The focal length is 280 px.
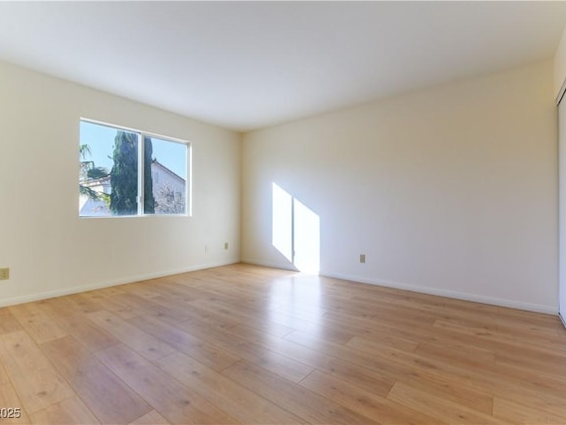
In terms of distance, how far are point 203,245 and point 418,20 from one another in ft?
13.0

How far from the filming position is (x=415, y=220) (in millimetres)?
3374

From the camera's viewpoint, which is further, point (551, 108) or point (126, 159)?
point (126, 159)

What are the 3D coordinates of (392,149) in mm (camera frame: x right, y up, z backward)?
(1382, 792, -3542)

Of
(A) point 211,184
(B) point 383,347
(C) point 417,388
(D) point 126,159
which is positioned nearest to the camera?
(C) point 417,388

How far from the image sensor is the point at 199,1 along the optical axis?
75.9 inches

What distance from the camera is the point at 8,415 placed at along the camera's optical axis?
1.30m

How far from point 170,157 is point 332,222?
104 inches

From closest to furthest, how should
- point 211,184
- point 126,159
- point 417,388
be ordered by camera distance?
point 417,388
point 126,159
point 211,184

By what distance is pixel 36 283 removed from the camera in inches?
116

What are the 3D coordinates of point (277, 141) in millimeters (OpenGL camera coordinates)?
(-102, 1201, -4765)

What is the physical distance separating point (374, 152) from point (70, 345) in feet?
12.0

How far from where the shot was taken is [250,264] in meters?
5.03

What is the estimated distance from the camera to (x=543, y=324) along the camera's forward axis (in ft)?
7.77

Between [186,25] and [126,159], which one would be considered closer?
[186,25]

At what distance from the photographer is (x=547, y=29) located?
7.27ft

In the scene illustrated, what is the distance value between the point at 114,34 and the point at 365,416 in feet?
10.3

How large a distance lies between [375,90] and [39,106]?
371 centimetres

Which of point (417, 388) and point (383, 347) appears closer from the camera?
point (417, 388)

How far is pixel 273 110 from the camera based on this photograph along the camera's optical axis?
4.07 metres

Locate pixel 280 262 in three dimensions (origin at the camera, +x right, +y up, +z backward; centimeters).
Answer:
(-5, -84, -472)

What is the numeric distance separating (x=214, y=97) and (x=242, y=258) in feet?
9.53

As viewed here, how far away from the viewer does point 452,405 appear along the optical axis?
139cm
